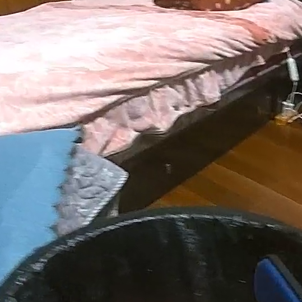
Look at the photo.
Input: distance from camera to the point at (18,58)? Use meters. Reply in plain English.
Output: Close to 0.903 metres.
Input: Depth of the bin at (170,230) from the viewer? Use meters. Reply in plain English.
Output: Close to 0.345 metres.
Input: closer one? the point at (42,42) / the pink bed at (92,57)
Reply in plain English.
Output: The pink bed at (92,57) is in front.
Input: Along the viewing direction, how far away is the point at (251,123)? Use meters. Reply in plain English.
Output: 1.466 metres or so.
